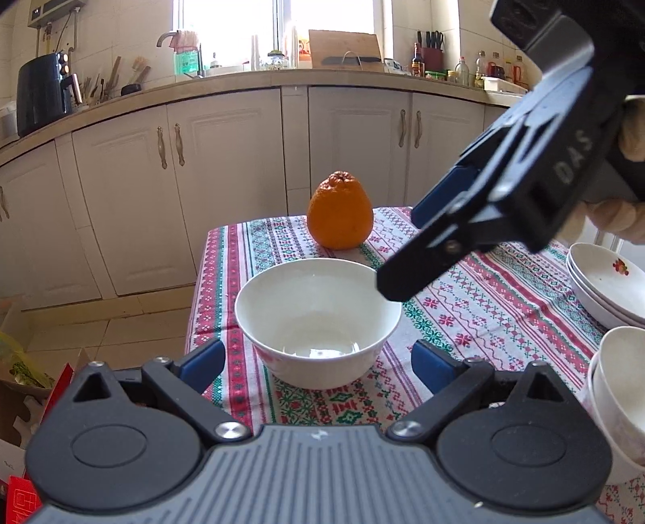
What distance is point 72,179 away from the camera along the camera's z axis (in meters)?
0.757

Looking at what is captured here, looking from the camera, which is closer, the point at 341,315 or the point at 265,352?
the point at 265,352

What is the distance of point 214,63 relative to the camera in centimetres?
112.9

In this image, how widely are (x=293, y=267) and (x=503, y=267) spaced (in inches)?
10.94

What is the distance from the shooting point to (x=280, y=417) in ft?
0.583

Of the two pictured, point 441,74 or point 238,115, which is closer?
point 238,115

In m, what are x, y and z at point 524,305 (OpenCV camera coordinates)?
(0.220, 0.037, 0.268)

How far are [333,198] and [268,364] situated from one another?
214 mm

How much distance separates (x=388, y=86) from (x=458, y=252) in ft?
3.271

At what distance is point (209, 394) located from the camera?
189 mm

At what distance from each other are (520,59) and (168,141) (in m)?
1.746

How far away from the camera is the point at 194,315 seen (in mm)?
269

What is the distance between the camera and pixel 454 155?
1087 mm

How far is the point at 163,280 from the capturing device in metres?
1.057

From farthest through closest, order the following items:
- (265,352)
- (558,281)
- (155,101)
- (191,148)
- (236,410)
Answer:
(191,148)
(155,101)
(558,281)
(236,410)
(265,352)

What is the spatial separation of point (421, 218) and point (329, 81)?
828mm

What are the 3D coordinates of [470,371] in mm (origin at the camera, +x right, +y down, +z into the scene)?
(50, 33, 87)

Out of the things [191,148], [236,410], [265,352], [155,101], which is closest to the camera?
[265,352]

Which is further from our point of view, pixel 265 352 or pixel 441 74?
pixel 441 74

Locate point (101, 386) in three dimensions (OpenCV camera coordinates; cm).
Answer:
(-6.8, 3.6, 7.1)

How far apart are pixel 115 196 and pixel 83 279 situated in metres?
0.408

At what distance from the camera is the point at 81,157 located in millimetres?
732

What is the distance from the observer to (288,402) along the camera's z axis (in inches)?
7.43
